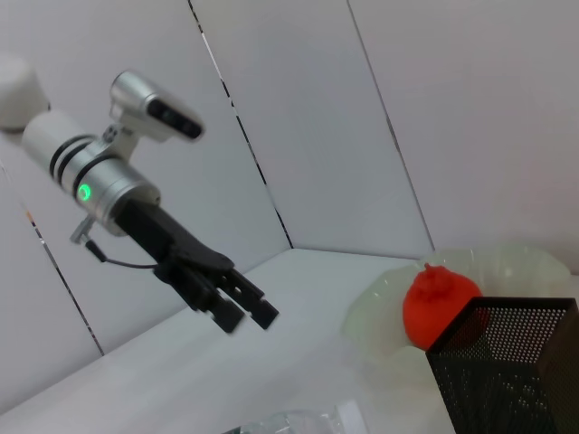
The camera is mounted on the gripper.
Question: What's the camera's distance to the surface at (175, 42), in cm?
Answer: 98.4

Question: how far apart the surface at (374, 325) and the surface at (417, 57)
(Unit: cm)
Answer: 30.8

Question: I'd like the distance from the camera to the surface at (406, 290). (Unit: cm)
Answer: 60.1

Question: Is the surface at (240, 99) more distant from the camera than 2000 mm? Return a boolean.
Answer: False

